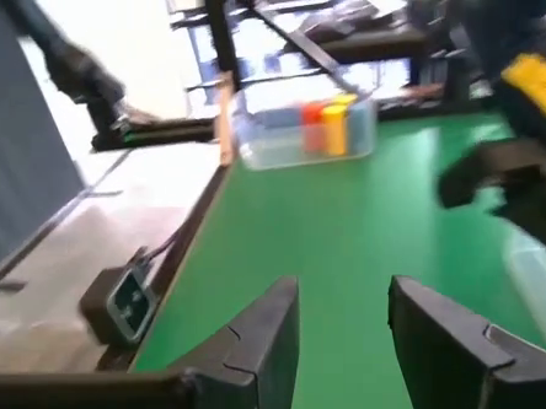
Prompt: how far do I still have to push forward to be even with the yellow block @ <335, 111>
Response: 44.8cm

Prompt: Teleop check: in the wrist view, should I jog up or down to line up with the yellow block @ <335, 111>, and how far?
Response: 0.7cm up

